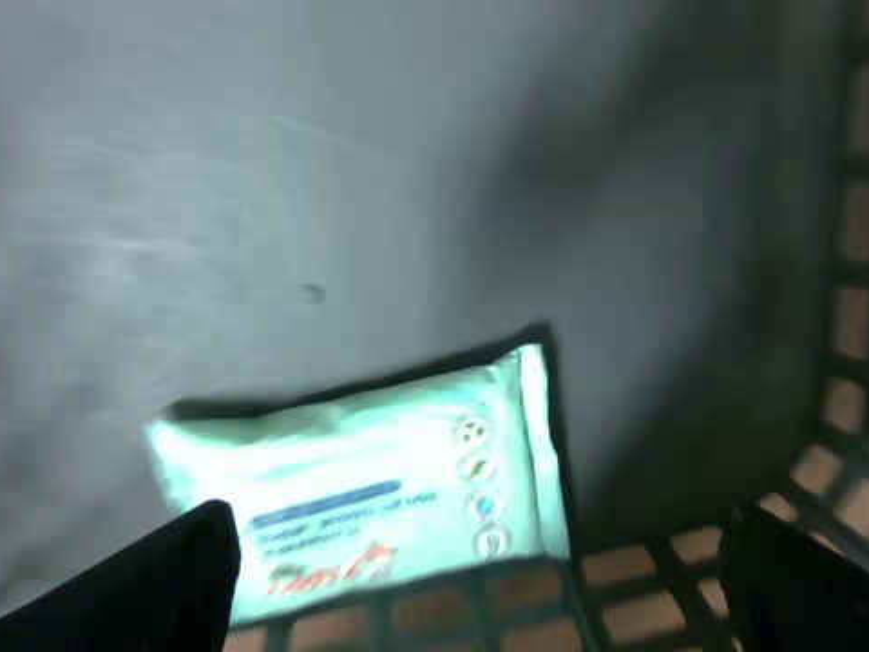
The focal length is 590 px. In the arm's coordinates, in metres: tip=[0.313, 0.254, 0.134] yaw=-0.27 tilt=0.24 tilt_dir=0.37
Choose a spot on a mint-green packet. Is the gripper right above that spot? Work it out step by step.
Mint-green packet: at (388, 486)
Where the gripper would land: (409, 324)
Error right in the picture ≈ -0.010 m
Error up in the picture ≈ -0.050 m
Picture right, in the arm's axes = (cos(yaw), sin(yaw)) = (cos(-0.27), sin(-0.27)) = (0.964, -0.267)
Picture up, in the arm's axes = (-sin(yaw), cos(yaw)) = (0.267, 0.964)
Move = error right * picture right + error up * picture up = -0.010 * (0.964, -0.267) + (-0.050) * (0.267, 0.964) = (-0.023, -0.046) m
Goal = tip + move = (0.313, 0.254) + (-0.023, -0.046) = (0.290, 0.208) m
Distance to move = sqrt((-0.023)^2 + (-0.046)^2) = 0.051 m
Lined up (within 0.02 m)? 0.051 >= 0.02, so no
